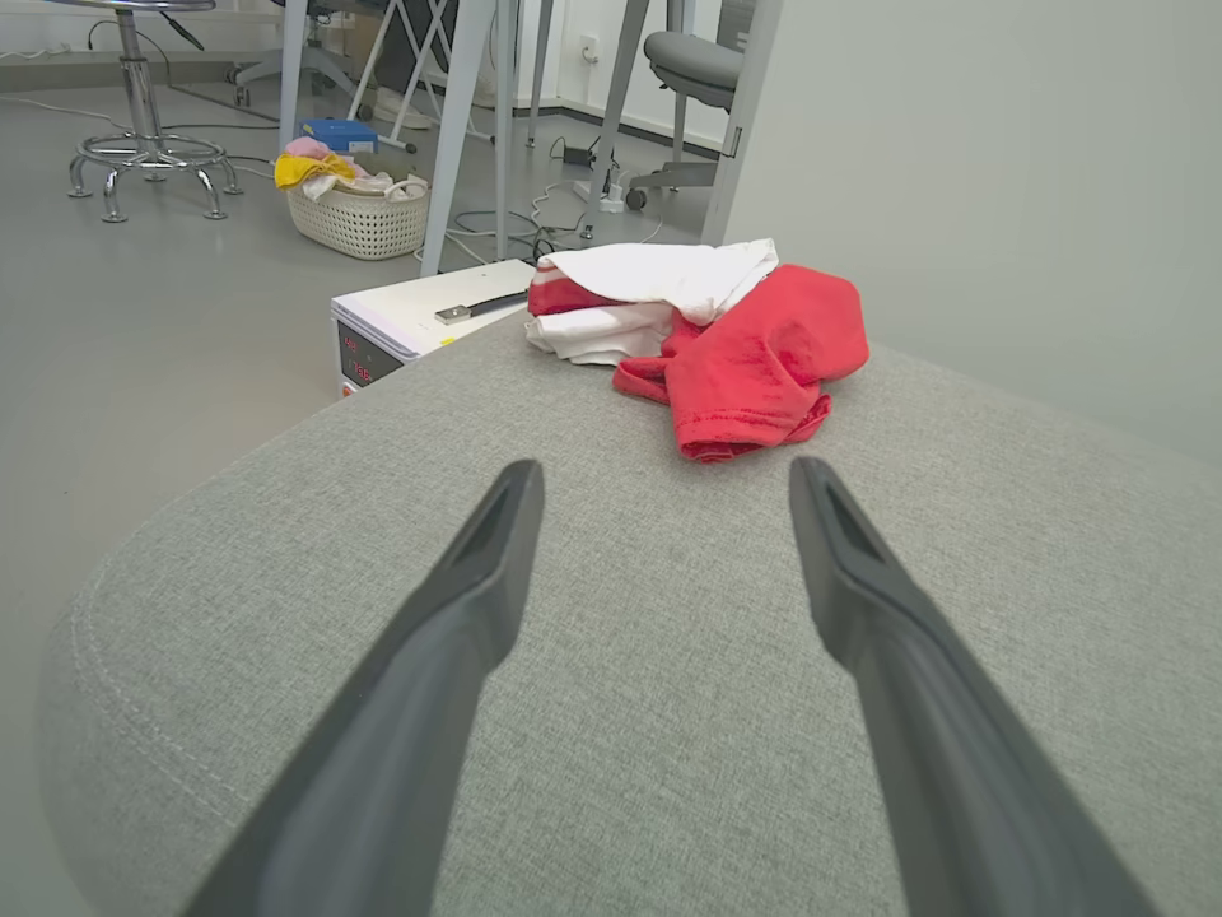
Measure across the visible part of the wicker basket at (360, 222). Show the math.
True span ≈ 12.9 cm
Edge pixels: (358, 194), (363, 259)
Span in pixels = √((363 − 358)² + (259 − 194)²) = 65 px
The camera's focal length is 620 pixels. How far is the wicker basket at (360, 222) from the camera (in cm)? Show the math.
Depth = focal length × true span ÷ span in pixels = 620 × 12.9 ÷ 65 = 123.0 cm
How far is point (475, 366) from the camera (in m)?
0.388
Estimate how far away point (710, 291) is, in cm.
35.6
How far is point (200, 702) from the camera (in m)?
0.211
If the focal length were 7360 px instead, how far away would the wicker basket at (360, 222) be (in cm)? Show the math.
Depth = focal length × true span ÷ span in pixels = 7360 × 12.9 ÷ 65 = 1460.7 cm
